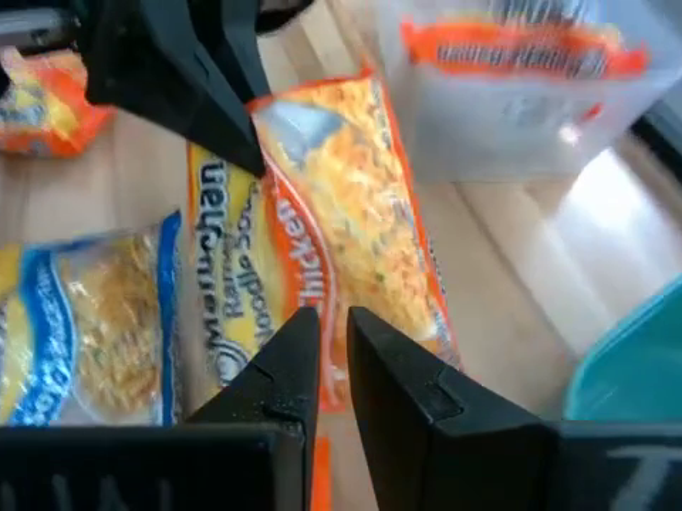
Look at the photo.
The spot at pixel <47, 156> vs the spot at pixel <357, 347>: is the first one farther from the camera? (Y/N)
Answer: Y
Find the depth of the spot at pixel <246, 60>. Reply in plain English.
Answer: As far as I can tell, the spot at pixel <246, 60> is 17.4 cm from the camera.
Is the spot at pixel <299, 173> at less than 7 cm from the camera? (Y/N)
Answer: N
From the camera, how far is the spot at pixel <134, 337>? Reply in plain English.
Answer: In this image, the depth of the spot at pixel <134, 337> is roughly 20.3 cm.
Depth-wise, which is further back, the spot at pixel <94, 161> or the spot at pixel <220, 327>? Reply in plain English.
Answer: In this photo, of the spot at pixel <94, 161> and the spot at pixel <220, 327>, the more distant one is the spot at pixel <94, 161>.
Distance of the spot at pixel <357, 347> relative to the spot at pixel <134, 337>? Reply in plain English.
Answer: In the real scene, the spot at pixel <134, 337> and the spot at pixel <357, 347> are separated by 14.8 cm, point to point.
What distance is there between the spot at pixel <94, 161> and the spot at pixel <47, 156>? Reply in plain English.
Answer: The Euclidean distance from the spot at pixel <94, 161> to the spot at pixel <47, 156> measures 3.3 cm.
